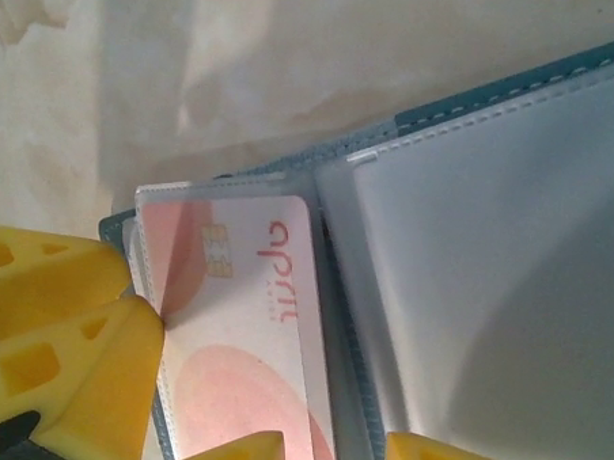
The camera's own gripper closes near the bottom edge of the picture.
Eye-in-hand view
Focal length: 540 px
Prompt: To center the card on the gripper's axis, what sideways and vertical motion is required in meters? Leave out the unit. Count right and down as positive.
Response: -0.021, -0.019

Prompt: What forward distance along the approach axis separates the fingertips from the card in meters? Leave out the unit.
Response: 0.028

